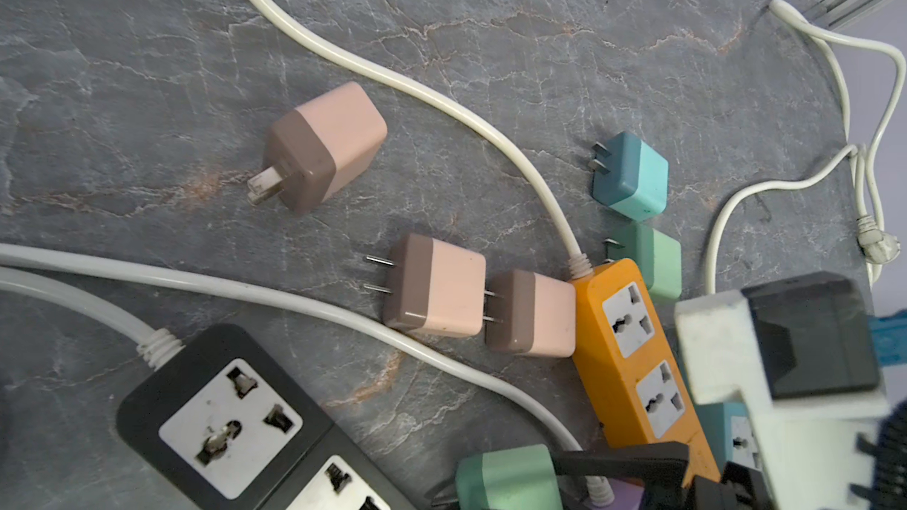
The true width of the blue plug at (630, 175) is 5.5 centimeters.
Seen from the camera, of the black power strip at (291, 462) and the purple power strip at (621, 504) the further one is the purple power strip.
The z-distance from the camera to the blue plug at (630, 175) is 26.6 centimeters.
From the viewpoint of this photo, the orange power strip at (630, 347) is 23.9 centimeters away.
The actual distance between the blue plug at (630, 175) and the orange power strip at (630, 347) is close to 10.7 centimeters.
